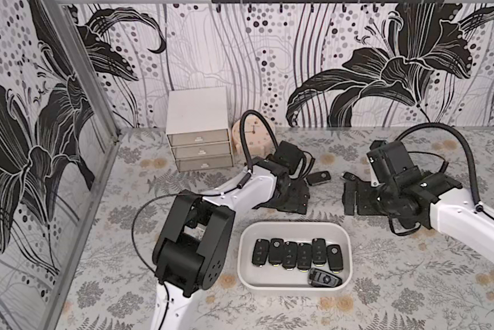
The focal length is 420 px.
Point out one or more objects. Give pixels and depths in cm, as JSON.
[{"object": "silver black bmw key", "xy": [317, 276], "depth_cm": 92.6}, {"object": "white mini drawer cabinet", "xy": [196, 119], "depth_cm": 105.3}]
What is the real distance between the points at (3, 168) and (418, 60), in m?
0.976
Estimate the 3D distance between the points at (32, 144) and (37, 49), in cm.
20.8
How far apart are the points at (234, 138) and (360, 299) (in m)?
0.547
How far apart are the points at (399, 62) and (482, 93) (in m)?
0.275
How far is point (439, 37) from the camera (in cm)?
105.5
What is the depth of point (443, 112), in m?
1.240
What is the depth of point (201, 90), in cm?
115.6
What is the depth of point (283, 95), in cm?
118.6
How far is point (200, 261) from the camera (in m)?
0.600
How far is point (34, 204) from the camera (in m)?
0.901
